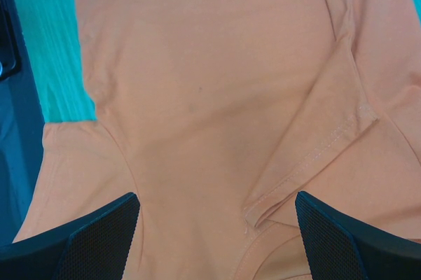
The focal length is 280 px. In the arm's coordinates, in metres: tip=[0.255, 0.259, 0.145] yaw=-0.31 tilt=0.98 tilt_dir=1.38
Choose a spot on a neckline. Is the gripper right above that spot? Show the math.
Neckline: at (280, 276)
Going straight down, the gripper lands at: (244, 195)
Offset right in the image ≈ 0.032 m
Offset up in the image ≈ -0.077 m
Image right, in the arm's axes = (cos(yaw), sin(yaw)) = (cos(-0.31), sin(-0.31)) = (0.952, -0.305)
Image up, in the arm's axes = (-sin(yaw), cos(yaw)) = (0.305, 0.952)
Move = offset right × image right + offset up × image up = 0.032 × (0.952, -0.305) + (-0.077) × (0.305, 0.952) = (0.007, -0.083) m
New position = tip + move = (0.255, 0.259) + (0.007, -0.083) = (0.262, 0.176) m
Length of the move = √(0.007² + (-0.083)²) = 0.083 m
Lined up (within 0.02 m)? 0.083 ≥ 0.02, so no
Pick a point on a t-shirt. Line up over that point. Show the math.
T-shirt: at (210, 98)
Going straight down, the gripper lands at: (244, 195)
Offset right in the image ≈ -0.033 m
Offset up in the image ≈ 0.100 m
Image right, in the arm's axes = (cos(yaw), sin(yaw)) = (cos(-0.31), sin(-0.31)) = (0.952, -0.305)
Image up, in the arm's axes = (-sin(yaw), cos(yaw)) = (0.305, 0.952)
Move = offset right × image right + offset up × image up = -0.033 × (0.952, -0.305) + 0.100 × (0.305, 0.952) = (-0.001, 0.105) m
New position = tip + move = (0.255, 0.259) + (-0.001, 0.105) = (0.254, 0.364) m
Length of the move = √((-0.001)² + 0.105²) = 0.105 m
Lined up to begin with (within 0.02 m)? 0.105 ≥ 0.02, so no
